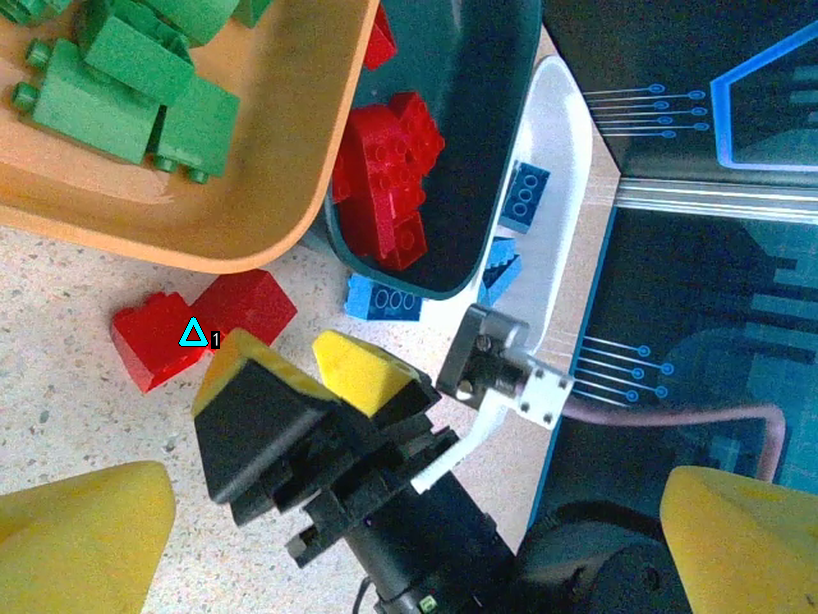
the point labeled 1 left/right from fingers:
10 cm left
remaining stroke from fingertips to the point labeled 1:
13 cm
